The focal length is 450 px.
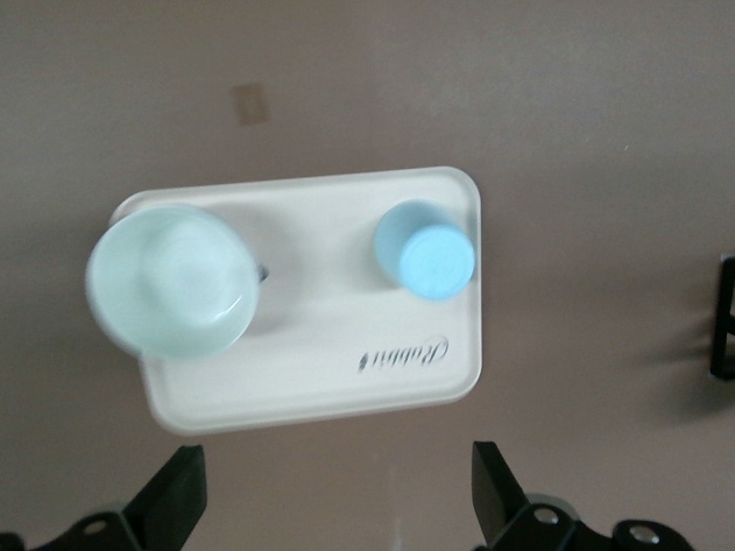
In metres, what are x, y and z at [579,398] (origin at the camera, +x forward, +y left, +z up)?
(0.464, -0.220, -0.128)

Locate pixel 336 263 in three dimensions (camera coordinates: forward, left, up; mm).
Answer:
(400, 28, 10)

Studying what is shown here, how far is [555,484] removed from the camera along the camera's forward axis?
488 mm

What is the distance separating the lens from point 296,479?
1.484 feet

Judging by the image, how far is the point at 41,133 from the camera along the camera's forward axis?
1.154 ft

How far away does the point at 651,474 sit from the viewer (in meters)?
0.498

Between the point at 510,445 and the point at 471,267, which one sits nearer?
the point at 471,267

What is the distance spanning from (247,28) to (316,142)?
0.099 m

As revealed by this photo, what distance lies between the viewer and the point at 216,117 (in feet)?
1.187

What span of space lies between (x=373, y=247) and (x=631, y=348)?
11.35 inches

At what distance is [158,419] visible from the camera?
421mm

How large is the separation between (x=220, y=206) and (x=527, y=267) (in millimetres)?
280

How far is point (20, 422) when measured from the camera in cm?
40.8

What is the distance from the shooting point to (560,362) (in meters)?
0.451

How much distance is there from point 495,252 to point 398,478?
0.828 ft

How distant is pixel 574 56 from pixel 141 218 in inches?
14.64

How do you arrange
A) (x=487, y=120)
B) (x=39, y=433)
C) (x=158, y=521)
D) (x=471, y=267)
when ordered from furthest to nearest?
(x=39, y=433) → (x=487, y=120) → (x=471, y=267) → (x=158, y=521)

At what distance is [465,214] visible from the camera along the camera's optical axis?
401 mm

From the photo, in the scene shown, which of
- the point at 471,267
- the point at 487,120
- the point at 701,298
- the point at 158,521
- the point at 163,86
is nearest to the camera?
the point at 158,521

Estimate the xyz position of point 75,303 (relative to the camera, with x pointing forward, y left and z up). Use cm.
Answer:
(38.7, 25.2, -2.4)

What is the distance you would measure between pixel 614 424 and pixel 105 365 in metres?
0.511

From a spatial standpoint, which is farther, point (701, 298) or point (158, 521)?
point (701, 298)

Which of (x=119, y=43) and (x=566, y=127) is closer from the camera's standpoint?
(x=119, y=43)
